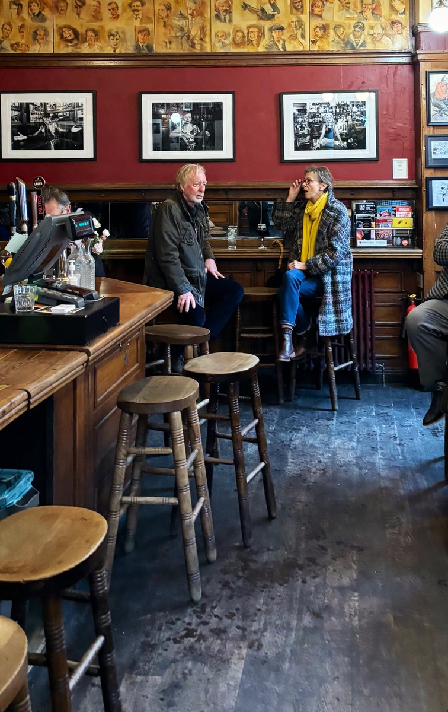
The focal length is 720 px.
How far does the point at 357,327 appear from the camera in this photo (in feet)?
19.2

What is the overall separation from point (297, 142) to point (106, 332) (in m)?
4.04

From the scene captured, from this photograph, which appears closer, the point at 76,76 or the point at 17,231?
the point at 17,231

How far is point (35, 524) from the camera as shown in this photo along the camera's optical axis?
175 centimetres

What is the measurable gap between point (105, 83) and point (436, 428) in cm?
382

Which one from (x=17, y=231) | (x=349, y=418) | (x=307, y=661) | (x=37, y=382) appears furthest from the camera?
(x=349, y=418)

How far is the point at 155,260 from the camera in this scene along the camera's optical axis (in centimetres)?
495

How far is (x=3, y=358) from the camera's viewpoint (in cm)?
211

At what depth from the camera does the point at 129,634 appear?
2.38 m

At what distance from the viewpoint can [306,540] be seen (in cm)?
308

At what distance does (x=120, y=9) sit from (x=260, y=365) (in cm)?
316

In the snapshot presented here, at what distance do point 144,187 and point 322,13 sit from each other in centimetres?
201

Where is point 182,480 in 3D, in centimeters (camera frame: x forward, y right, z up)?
(254, -15, -44)

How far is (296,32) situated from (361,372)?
2.81 metres

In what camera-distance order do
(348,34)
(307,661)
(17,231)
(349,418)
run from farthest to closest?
(348,34) > (349,418) > (17,231) > (307,661)

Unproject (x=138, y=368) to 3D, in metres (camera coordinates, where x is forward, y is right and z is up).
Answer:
(3.44, -0.41, -0.06)

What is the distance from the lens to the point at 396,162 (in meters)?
5.96

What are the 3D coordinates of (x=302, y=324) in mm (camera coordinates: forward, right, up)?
(5293, 574, 227)

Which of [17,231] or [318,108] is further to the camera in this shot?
[318,108]

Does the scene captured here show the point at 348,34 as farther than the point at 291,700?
Yes

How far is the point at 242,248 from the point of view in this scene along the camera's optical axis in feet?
19.1

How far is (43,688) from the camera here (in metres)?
2.10

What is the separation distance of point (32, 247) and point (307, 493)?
6.21ft
